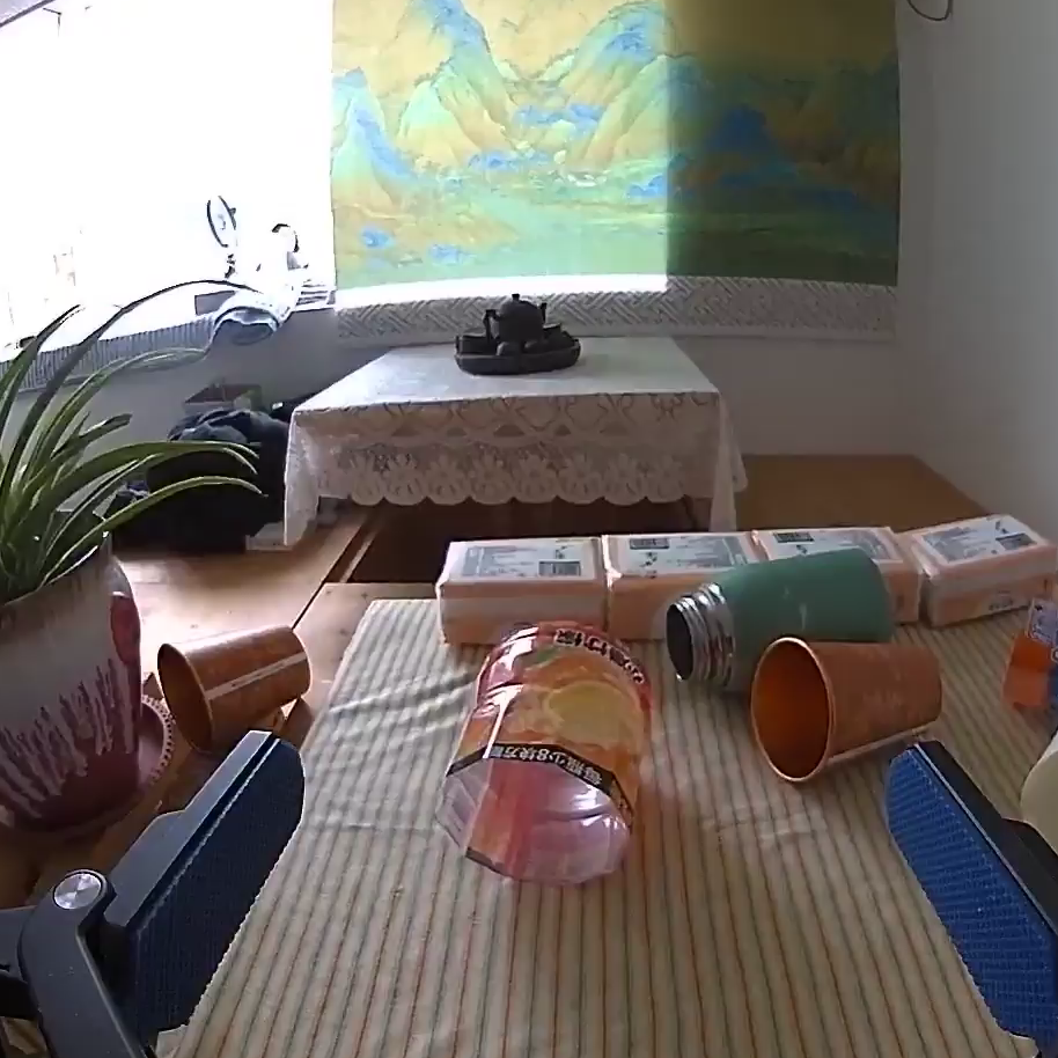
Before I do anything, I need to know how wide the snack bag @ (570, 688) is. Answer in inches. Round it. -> Roughly 3 inches.
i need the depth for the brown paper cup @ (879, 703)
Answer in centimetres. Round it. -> Roughly 32 centimetres.
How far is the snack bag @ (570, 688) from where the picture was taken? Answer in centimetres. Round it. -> Roughly 29 centimetres.
